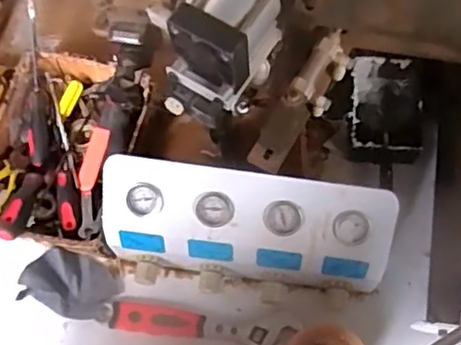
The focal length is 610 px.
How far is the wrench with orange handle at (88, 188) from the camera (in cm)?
87.3
